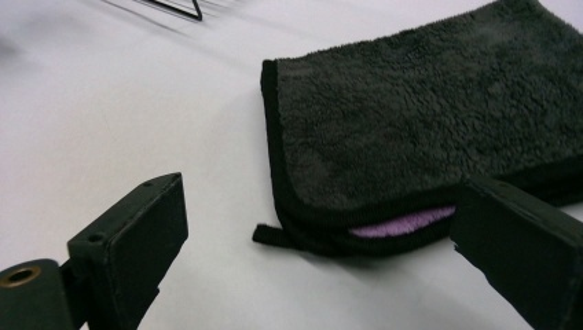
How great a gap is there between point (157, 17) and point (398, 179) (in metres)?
0.318

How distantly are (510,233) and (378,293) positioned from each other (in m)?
0.074

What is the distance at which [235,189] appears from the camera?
0.584ft

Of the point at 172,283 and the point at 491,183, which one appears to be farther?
the point at 172,283

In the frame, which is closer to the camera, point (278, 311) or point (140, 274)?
point (140, 274)

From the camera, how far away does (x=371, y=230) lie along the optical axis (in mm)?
136

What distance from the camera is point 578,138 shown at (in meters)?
0.145

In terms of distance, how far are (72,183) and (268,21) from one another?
217 millimetres

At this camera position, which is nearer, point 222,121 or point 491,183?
point 491,183

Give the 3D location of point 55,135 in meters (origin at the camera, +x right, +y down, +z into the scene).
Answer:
(-0.182, -0.024, 0.230)

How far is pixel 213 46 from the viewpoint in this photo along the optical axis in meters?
0.276

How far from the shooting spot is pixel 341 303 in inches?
5.26

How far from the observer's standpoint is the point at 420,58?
0.646ft

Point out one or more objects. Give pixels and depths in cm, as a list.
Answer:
- folded dark towel [425,129]: 16.1 cm

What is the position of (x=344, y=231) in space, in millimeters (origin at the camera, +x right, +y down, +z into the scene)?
(25, 30, 137)

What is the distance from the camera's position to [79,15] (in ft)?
1.168

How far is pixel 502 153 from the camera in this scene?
0.147m

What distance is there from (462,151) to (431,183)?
0.091ft
